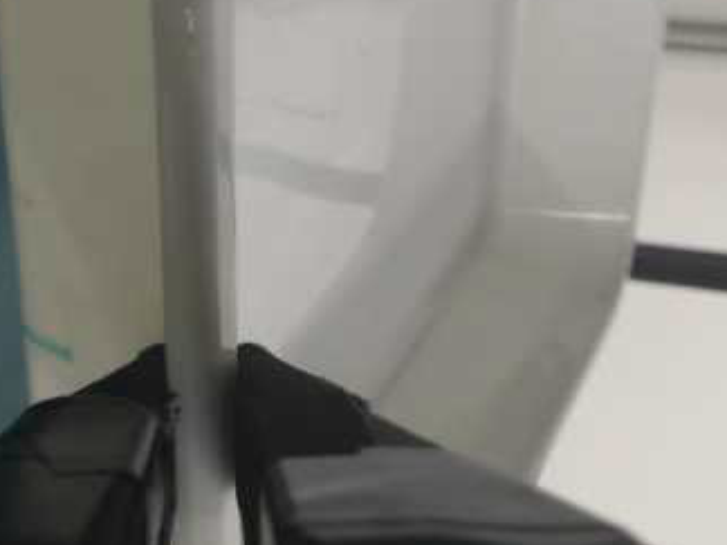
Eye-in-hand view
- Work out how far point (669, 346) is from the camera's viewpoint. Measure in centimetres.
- Around 144.9 cm.
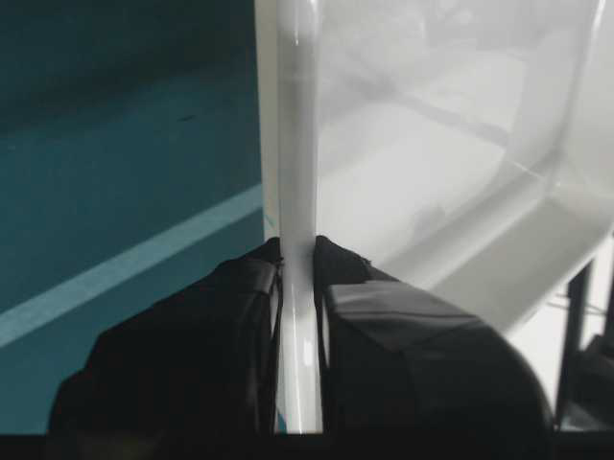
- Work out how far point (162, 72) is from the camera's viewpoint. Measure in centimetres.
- Around 21.9 cm.
